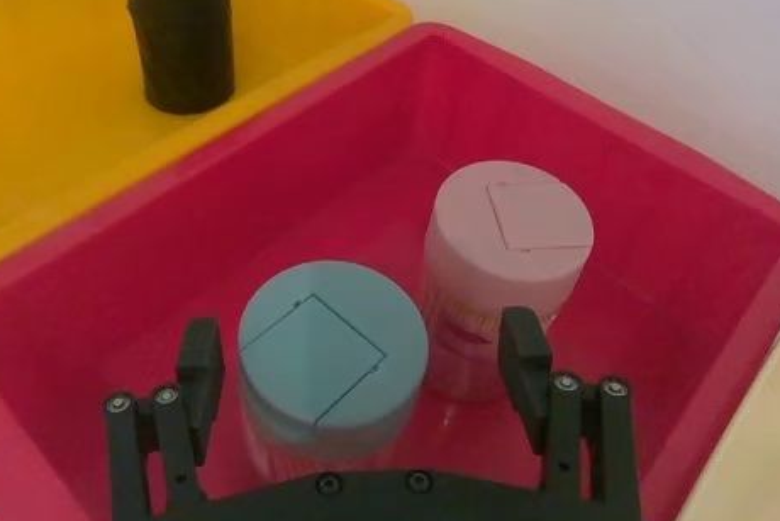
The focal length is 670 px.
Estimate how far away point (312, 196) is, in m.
0.30
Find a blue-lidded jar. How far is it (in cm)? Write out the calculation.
Position in the image: (333, 348)
Endpoints: (333, 260), (333, 453)
Apparent size = 453 - 260 = 193 px
True size ≈ 5.1 cm
Distance from the camera = focal length * true size / apparent size = 670 * 5.1 / 193 = 17.7 cm
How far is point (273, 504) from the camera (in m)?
0.11
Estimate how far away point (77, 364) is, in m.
0.24
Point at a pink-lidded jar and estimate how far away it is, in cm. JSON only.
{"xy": [509, 229], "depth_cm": 20.4}
